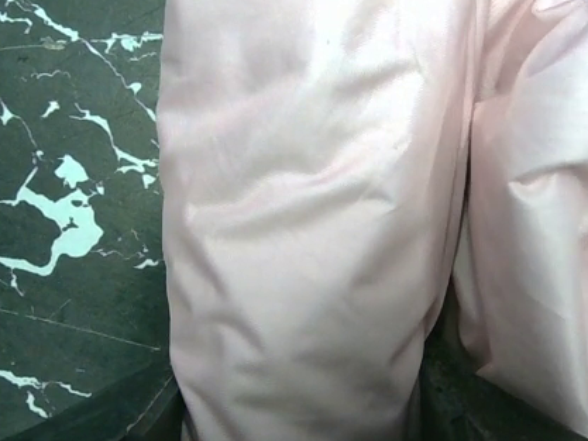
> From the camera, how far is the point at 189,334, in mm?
97 mm.
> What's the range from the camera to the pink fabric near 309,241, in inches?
Its depth is about 3.5 in.
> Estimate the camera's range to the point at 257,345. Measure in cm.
Depth: 9.0 cm.
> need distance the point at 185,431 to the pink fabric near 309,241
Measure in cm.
I get 3.9 cm.
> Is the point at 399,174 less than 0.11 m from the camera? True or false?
true
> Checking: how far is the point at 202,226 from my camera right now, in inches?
The point at 202,226 sits about 3.8 in away.
